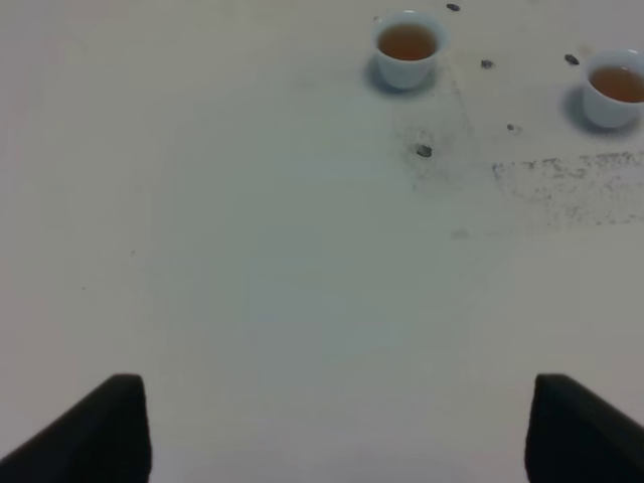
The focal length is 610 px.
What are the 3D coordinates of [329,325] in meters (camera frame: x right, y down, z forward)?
(0.001, 0.051, 0.389)

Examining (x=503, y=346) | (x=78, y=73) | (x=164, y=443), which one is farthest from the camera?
(x=78, y=73)

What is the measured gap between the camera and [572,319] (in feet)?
1.292

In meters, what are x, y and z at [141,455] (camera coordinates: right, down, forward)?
(-0.036, 0.040, 0.118)

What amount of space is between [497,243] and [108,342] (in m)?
0.265

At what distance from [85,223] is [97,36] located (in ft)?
0.647

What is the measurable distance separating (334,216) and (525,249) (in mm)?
134

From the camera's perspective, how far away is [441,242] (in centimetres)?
42.5

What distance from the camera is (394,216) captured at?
0.436 meters

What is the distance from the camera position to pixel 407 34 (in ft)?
1.646

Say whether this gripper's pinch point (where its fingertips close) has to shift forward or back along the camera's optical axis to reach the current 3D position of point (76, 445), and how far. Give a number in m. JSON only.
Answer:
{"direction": "back", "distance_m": 0.032}

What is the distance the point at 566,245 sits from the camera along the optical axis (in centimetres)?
42.5

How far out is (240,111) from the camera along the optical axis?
0.489 m

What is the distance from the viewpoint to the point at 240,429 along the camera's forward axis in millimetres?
353

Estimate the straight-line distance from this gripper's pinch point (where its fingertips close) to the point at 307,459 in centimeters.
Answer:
23.9

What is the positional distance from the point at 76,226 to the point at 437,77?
30.7 centimetres

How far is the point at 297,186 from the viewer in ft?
1.473

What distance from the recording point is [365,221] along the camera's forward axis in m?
0.433

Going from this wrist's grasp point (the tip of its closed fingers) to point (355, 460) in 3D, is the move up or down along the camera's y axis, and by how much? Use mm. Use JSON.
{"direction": "down", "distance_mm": 91}

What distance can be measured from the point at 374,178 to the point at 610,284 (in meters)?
0.176

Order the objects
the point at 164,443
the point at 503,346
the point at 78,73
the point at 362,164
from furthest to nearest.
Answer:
the point at 78,73, the point at 362,164, the point at 503,346, the point at 164,443

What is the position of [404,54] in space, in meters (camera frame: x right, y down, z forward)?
(0.062, -0.156, 0.501)

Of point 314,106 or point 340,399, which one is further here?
point 314,106

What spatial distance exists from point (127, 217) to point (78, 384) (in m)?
0.122

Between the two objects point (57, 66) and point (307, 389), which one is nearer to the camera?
point (307, 389)

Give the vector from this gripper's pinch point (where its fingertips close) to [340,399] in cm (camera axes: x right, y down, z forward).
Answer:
(0.4, 6.2, 23.9)

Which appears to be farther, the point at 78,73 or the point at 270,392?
the point at 78,73
